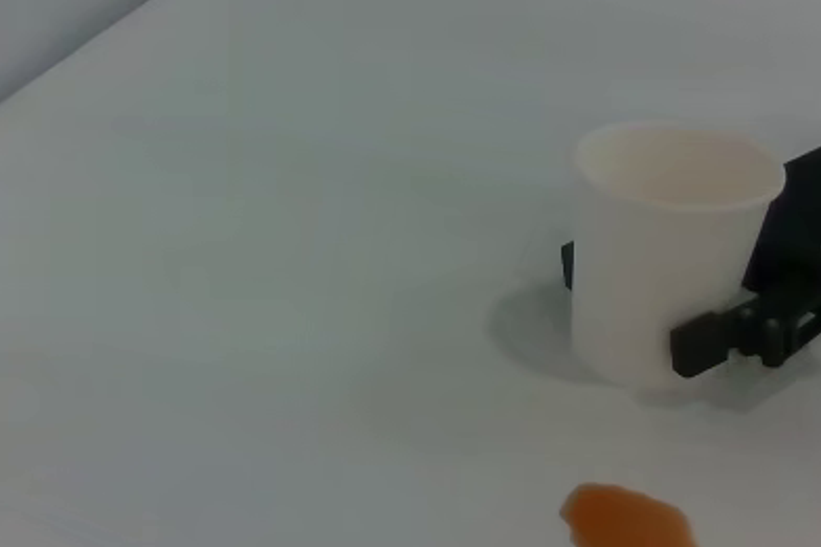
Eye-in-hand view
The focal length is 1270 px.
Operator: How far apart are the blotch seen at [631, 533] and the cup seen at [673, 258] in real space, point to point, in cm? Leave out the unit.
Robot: 9.2
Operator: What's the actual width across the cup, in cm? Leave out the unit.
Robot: 5.8
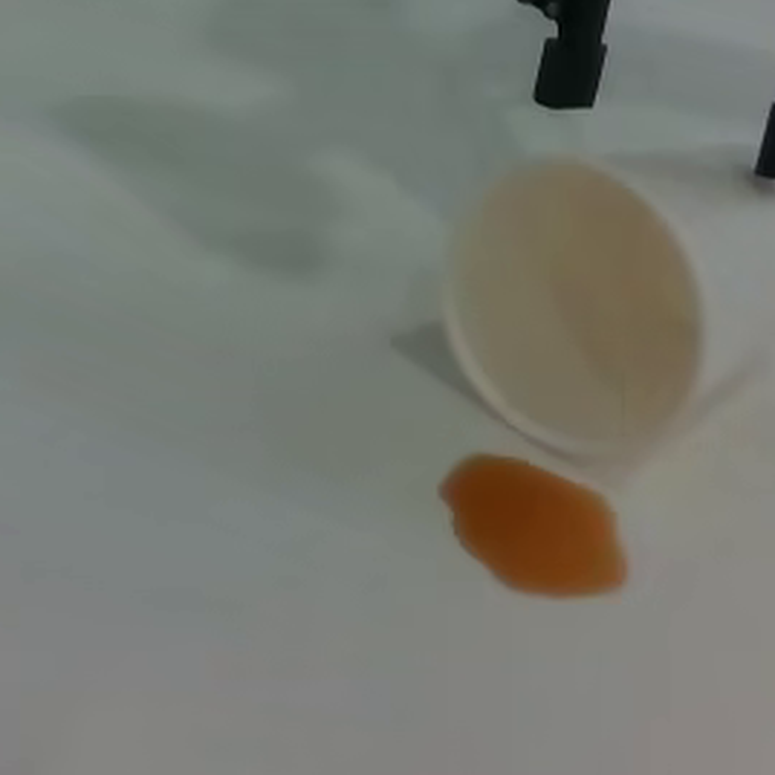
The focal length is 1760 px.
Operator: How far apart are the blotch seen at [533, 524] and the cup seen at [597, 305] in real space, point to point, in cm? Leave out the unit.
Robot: 6.0
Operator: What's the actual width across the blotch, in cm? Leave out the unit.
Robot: 4.3
